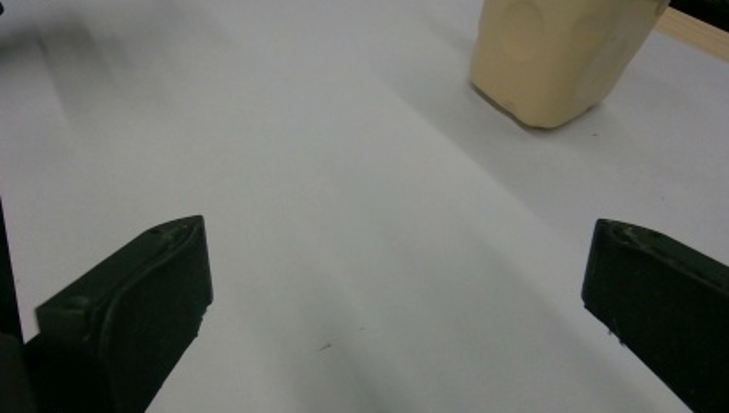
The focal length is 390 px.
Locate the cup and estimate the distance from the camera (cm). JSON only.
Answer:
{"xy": [563, 52], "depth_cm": 21.1}

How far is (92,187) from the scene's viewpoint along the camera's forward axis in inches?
9.37

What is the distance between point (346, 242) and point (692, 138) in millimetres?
245

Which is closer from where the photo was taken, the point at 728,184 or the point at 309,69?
the point at 728,184

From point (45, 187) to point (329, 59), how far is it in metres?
0.217

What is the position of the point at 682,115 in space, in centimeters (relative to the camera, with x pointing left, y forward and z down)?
(-22.6, 27.1, -6.5)

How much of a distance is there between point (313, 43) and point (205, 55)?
9.0 cm

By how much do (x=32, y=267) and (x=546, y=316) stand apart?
272 millimetres

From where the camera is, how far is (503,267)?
20.6 cm

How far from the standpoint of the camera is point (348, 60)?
1.027 feet

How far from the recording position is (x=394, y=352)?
0.181 metres

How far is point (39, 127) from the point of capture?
0.269 meters

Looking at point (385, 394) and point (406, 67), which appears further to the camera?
point (406, 67)

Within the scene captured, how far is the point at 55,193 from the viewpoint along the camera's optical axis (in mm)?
236

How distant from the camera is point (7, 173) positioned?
0.245 meters

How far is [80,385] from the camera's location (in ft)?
0.177

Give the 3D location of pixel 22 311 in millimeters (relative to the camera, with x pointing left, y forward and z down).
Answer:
(173, 192, 53)

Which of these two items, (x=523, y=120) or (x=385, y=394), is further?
(x=523, y=120)
